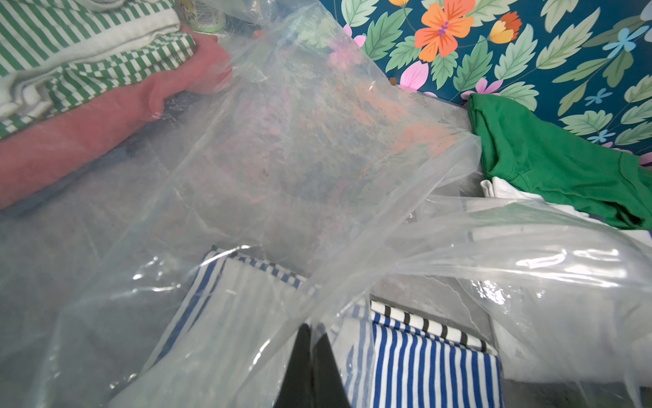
[request] Say the depth of point column 246, row 43. Report lengths in cm. Just the number.
[reply] 32.6
[request] How far is point column 56, row 201 to the vacuum bag seen at column 282, row 159 in cm? Just the number.
[reply] 19.4
[request] So how far away from us is the vacuum bag seen at column 282, row 159 in this picture in cm? Just the number.
[reply] 25.6
[request] how far away is point column 397, row 17 from the camera in this shot
Report lengths in cm. Just the number.
[reply] 32.2
[request] Tell me how far into the scene point column 114, row 378 sits, measured from the camera. Report lengths in cm. Just the number.
[reply] 15.0
[request] Under 20 centimetres from the camera, point column 378, row 137? Reply YES or NO.
[reply] NO
[request] Taking 6.9 centimetres as the threshold, is point column 91, row 300 beyond it from the camera? Reply YES or NO.
[reply] YES
